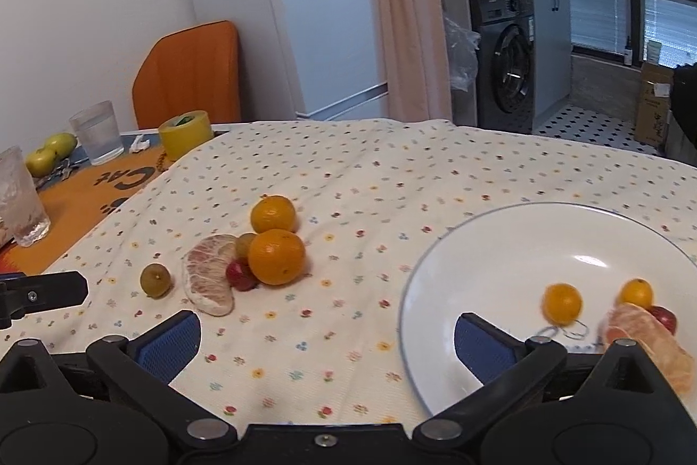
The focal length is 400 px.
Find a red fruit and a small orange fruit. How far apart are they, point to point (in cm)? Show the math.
Red fruit: pixel (238, 272), depth ≈ 28.8 cm
Small orange fruit: pixel (560, 301), depth ≈ 20.5 cm
Gap in the image plane ≈ 20.6 cm
Depth gap = 28.8 − 20.5 = 8.3 cm
Straight-line distance = √(gap in the image plane² + depth gap²) = √(20.6² + 8.3²) = 22.2 cm
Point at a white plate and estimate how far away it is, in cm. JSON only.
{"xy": [493, 268], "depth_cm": 24.4}
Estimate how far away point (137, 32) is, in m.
1.128
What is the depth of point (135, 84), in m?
1.185
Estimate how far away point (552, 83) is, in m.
1.998
